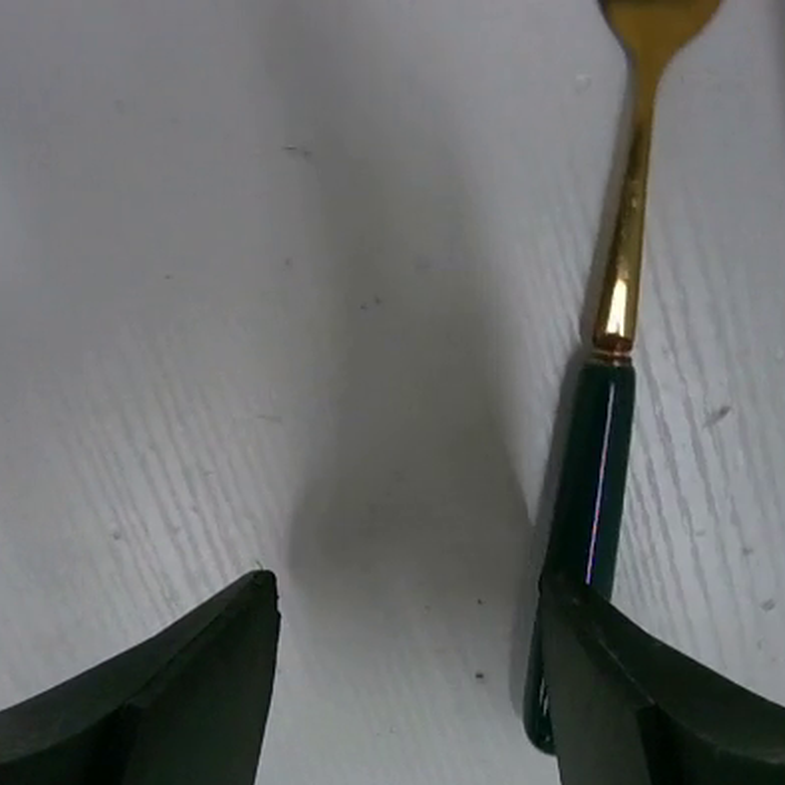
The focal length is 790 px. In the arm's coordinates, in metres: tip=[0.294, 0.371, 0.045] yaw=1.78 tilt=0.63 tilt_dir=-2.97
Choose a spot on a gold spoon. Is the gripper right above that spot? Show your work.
Gold spoon: pixel (652, 28)
Spot straight below the gripper: (409, 564)
Gap right in the picture ≈ 0.043 m
Gap up in the picture ≈ 0.096 m
Picture right, in the arm's axes = (cos(yaw), sin(yaw)) = (cos(1.78), sin(1.78)) = (-0.208, 0.978)
Picture up, in the arm's axes = (-sin(yaw), cos(yaw)) = (-0.978, -0.208)
Move = gap right × picture right + gap up × picture up = 0.043 × (-0.208, 0.978) + 0.096 × (-0.978, -0.208) = (-0.103, 0.022) m
Target = tip + move = (0.294, 0.371) + (-0.103, 0.022) = (0.191, 0.393) m
Length of the move = √((-0.103)² + 0.022²) = 0.105 m
Lined up (within 0.02 m)? 0.105 ≥ 0.02, so no
